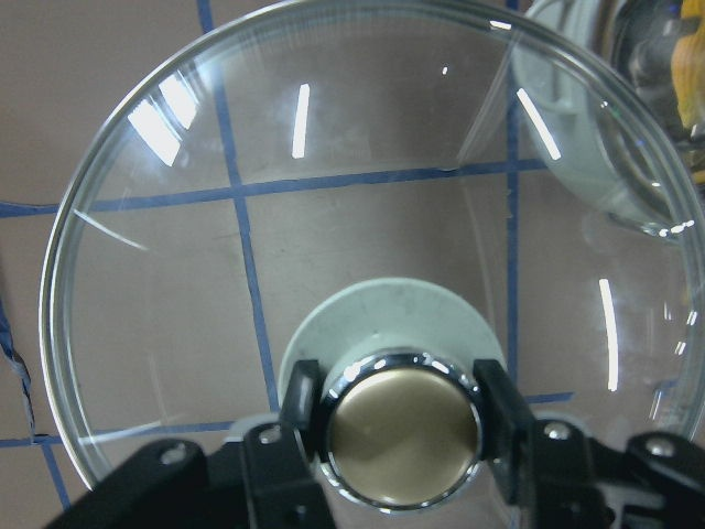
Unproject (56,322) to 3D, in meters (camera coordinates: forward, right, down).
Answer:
(0.184, -0.109, 0.021)

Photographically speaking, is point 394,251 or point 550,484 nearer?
point 550,484

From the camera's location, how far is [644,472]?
102 mm

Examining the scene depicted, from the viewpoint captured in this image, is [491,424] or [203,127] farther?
[203,127]

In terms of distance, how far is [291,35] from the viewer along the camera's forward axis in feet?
0.644

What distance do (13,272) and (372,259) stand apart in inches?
12.55

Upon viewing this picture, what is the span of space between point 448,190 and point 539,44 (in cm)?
24.1

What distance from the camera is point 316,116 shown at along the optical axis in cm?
40.6

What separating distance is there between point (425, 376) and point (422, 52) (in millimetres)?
320

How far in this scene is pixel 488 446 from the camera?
133 mm

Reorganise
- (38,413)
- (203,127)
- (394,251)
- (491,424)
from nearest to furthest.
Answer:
(491,424), (203,127), (394,251), (38,413)

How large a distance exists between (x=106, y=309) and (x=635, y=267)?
0.473m

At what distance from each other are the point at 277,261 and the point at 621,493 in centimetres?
37.1

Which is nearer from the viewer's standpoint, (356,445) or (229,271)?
(356,445)

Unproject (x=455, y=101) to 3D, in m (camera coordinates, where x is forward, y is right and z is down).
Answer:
(0.408, 0.079, -0.129)

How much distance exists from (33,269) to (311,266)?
0.811 ft

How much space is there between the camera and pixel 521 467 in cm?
11.0

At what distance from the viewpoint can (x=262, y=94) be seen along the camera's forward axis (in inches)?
15.36

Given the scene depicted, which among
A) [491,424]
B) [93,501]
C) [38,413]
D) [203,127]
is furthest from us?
[38,413]

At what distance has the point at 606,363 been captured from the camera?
0.476m

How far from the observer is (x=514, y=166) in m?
0.425

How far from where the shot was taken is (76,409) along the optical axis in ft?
0.616

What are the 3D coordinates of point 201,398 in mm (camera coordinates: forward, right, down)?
(487, -149, 129)
